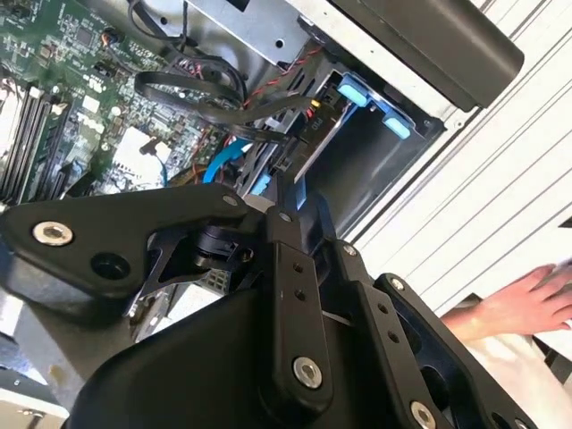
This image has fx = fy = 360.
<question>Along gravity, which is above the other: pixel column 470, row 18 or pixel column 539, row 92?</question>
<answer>pixel column 470, row 18</answer>
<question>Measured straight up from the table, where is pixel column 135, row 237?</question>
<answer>0.281 m</answer>
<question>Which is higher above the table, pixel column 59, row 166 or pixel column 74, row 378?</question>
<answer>pixel column 74, row 378</answer>
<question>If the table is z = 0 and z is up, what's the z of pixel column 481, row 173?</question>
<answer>0.000 m</answer>
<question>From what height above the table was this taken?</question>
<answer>0.343 m</answer>
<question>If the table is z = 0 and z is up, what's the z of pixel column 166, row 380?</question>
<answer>0.309 m</answer>
